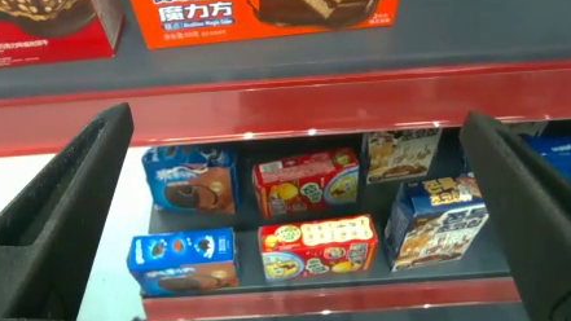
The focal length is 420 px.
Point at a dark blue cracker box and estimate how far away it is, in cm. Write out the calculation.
Pixel: (183, 262)
Edges: (129, 267), (234, 257)
Size in the image = sqrt((234 - 129)**2 + (267 - 257)**2) = 105 px
Physical size ~ 12.8 cm
Distance = focal length * physical size / size in the image = 420 * 12.8 / 105 = 51.2 cm
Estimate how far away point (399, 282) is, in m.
0.556
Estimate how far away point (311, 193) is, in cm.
59.1
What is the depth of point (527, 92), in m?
0.267
